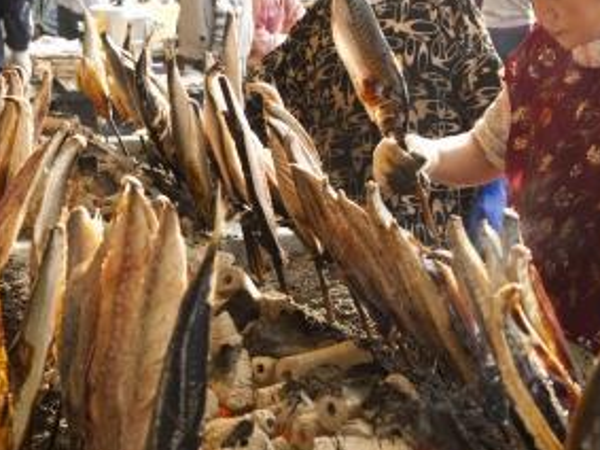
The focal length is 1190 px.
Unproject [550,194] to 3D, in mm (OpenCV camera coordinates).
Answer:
(499, -62, 2419)

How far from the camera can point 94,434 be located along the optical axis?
1.66m

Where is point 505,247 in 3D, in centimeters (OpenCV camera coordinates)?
(33, 4, 197)

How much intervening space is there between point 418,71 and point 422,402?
4.67ft

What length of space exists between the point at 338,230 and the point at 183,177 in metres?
0.98

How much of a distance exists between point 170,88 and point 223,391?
97 cm

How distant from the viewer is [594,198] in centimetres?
234

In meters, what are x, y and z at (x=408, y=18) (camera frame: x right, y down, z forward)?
(0.30, -0.57, 3.30)

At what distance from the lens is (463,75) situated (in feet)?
10.8

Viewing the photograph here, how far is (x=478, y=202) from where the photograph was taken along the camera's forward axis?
11.3 feet

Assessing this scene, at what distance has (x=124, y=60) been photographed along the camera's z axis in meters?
3.86

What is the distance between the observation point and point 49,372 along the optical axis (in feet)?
6.51

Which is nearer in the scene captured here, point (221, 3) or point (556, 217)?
point (556, 217)

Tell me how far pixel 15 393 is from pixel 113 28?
6429 mm

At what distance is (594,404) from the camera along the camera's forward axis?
44.3 inches

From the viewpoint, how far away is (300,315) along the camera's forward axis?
8.67 ft

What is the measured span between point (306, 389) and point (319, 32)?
1465 mm

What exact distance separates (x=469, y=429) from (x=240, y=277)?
83 cm

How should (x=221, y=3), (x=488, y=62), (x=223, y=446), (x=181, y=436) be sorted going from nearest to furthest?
(x=181, y=436) → (x=223, y=446) → (x=488, y=62) → (x=221, y=3)

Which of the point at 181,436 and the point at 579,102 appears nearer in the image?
the point at 181,436

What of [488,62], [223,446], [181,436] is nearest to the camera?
[181,436]

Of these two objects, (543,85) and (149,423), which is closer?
(149,423)

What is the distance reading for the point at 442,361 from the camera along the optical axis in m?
2.02
